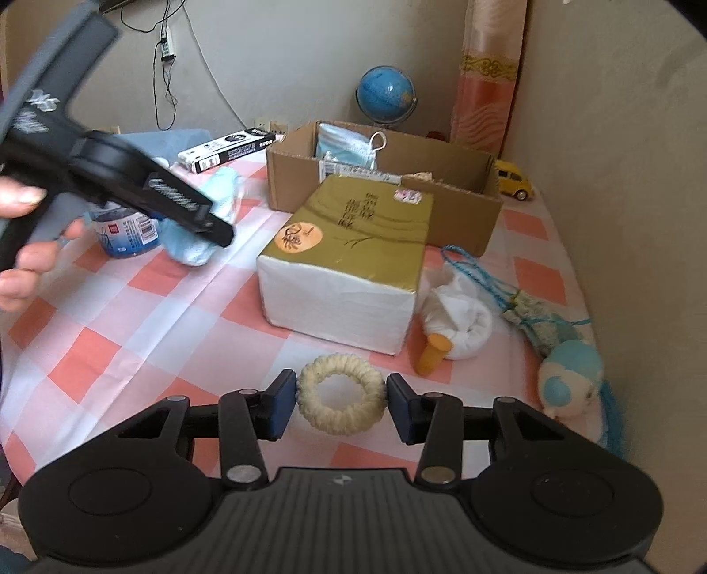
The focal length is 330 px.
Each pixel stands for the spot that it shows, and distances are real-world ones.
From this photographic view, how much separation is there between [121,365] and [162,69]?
5.604 feet

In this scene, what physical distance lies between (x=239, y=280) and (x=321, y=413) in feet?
0.522

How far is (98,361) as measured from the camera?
0.190 m

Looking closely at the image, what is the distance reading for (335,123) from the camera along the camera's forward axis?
14.65 inches

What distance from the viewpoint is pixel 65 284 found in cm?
24.7

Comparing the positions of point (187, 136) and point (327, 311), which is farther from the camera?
point (187, 136)

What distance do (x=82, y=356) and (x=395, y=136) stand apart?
39.4cm

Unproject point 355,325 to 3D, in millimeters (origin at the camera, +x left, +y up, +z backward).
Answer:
(-7, -13, -200)

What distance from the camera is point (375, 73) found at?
0.901 metres

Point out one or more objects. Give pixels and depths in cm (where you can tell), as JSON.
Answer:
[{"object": "yellow toy car", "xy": [512, 178], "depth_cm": 39.7}, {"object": "cream knitted ring", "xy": [340, 399]}, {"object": "gold tissue pack", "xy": [345, 264], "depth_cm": 18.3}, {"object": "box", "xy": [468, 217], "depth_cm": 26.8}, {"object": "blue string pouch", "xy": [535, 322]}, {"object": "blue plush doll", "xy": [570, 375], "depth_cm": 15.8}]

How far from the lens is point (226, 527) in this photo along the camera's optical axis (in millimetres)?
41

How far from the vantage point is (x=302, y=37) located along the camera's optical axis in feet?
3.225

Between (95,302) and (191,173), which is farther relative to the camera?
(191,173)

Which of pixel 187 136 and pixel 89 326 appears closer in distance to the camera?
pixel 89 326

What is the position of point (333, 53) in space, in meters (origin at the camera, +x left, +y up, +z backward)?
(0.040, 0.971, -1.012)

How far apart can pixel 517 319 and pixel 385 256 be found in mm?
117

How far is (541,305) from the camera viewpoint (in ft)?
0.711

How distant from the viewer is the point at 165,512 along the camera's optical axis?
4.1 cm
